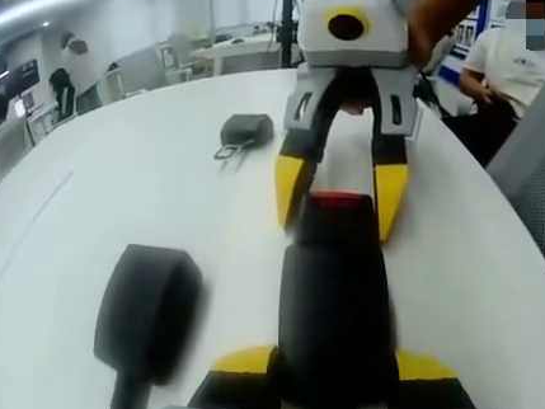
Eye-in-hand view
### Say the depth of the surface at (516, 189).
0.193 m

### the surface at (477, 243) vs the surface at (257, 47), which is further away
the surface at (257, 47)

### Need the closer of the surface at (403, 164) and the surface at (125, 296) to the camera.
the surface at (125, 296)

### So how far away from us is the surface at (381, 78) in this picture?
0.176 m

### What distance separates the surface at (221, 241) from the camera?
0.189 m

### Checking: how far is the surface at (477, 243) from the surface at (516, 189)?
0.118 m

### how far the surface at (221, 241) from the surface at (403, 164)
0.135 m

